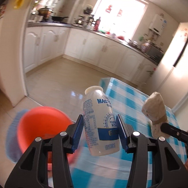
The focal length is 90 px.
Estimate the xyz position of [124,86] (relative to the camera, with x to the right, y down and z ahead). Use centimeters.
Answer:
(17.5, -4.4, 48.2)

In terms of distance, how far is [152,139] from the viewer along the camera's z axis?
64mm

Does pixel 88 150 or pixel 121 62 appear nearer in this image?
pixel 88 150

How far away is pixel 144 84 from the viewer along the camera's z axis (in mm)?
1447

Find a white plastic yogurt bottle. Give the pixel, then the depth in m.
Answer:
(100, 121), 0.095 m

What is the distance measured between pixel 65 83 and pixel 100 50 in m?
0.960

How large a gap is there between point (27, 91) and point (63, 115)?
0.822 metres

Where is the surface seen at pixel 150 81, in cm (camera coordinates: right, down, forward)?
(94.7, -22.1, 126.1)

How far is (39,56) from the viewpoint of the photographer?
3.657 ft

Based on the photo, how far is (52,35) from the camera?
1094 mm

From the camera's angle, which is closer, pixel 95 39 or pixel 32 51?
pixel 32 51

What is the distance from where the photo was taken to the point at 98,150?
0.083 metres

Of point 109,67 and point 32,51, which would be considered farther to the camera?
point 109,67

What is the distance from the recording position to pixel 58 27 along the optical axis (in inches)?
43.12

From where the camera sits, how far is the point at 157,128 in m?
0.128

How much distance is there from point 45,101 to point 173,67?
1631 millimetres

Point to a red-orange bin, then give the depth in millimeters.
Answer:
(43, 127), 320 millimeters

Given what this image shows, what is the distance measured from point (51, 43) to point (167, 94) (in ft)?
6.050

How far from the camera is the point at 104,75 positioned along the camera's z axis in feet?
5.983
